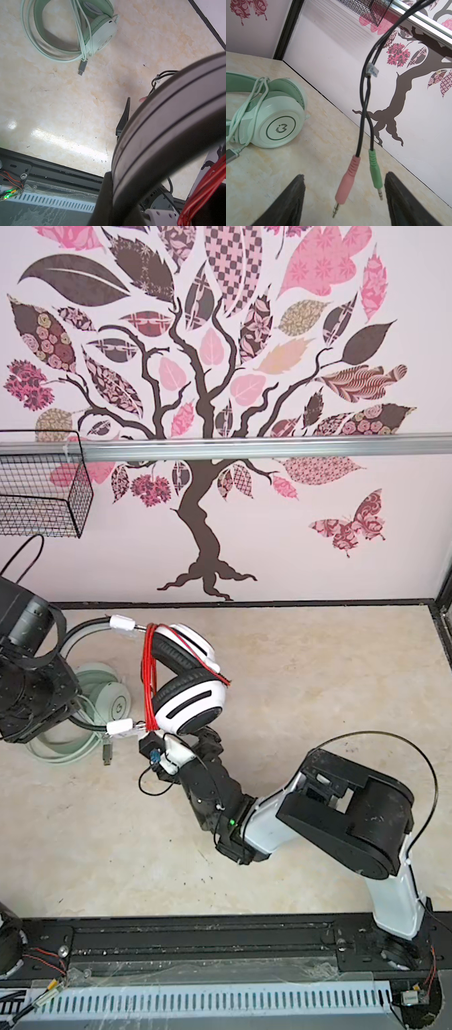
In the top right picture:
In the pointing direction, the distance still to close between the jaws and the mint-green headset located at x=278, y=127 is twelve centimetres.
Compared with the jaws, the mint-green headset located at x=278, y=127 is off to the left.
